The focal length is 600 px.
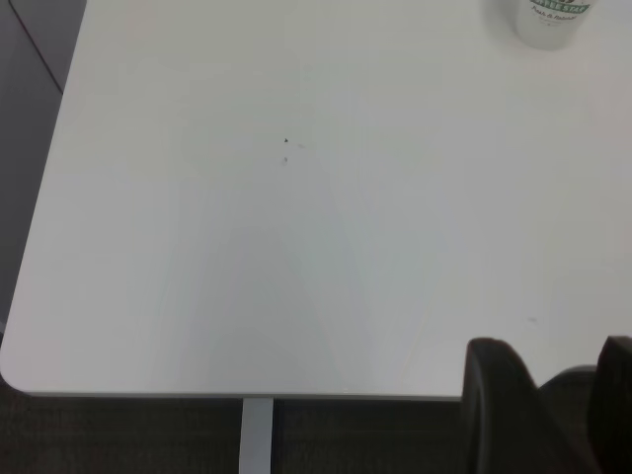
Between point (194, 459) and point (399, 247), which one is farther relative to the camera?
point (194, 459)

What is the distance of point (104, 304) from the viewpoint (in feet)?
1.672

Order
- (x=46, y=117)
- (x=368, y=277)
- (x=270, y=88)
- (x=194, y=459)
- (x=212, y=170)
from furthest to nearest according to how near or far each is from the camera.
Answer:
(x=194, y=459), (x=46, y=117), (x=270, y=88), (x=212, y=170), (x=368, y=277)

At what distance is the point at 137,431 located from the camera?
1249 millimetres

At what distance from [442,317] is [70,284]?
12.39 inches

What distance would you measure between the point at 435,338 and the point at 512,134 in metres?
0.220

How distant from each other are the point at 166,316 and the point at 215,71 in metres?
0.263

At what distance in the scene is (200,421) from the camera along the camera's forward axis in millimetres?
1255

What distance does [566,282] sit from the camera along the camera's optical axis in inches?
20.25

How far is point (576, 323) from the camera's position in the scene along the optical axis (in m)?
0.499

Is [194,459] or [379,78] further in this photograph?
[194,459]

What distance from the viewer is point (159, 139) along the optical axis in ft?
1.909

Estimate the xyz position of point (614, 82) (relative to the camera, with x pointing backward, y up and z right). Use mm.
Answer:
(-606, 161, 289)

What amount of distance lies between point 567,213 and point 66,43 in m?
0.979

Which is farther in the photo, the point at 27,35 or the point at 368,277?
the point at 27,35

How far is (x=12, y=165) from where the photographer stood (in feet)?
3.390

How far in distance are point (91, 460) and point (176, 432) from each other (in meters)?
0.173

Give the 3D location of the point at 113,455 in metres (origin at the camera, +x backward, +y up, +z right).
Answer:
(-1.229, -0.426, -0.422)

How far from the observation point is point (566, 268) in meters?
0.520

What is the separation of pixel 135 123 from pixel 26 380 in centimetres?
25.5

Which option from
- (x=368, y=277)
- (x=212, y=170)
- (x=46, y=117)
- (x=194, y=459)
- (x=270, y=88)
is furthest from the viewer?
(x=194, y=459)

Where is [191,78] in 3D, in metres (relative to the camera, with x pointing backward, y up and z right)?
(-0.615, 0.168, -0.133)

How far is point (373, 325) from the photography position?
499mm
